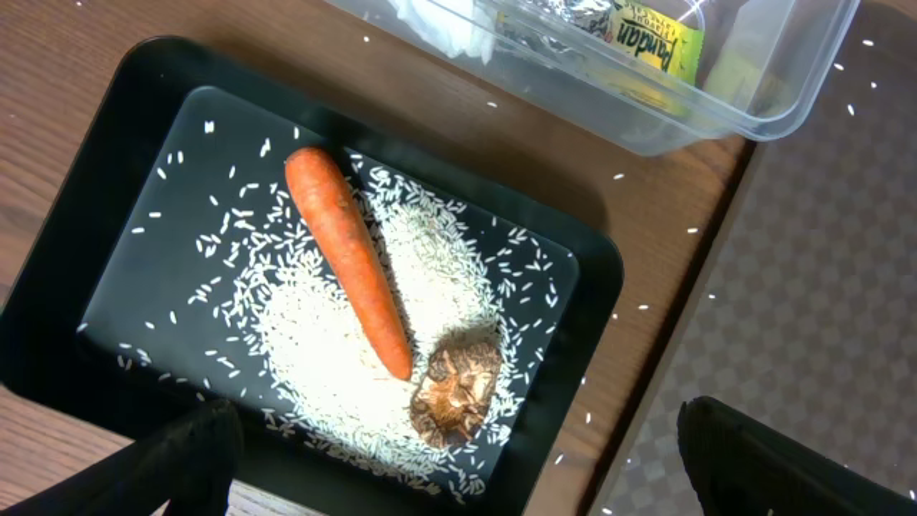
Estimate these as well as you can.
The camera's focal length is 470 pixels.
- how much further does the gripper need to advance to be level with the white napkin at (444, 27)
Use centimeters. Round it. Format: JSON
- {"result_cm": 20}
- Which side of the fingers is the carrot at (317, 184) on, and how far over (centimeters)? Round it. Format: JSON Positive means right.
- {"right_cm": -7}
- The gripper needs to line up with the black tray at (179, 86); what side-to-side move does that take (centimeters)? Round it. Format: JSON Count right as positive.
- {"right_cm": -15}
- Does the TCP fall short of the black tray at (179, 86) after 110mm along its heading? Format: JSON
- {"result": true}
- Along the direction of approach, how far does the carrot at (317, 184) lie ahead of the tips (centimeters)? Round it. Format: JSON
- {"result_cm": 16}
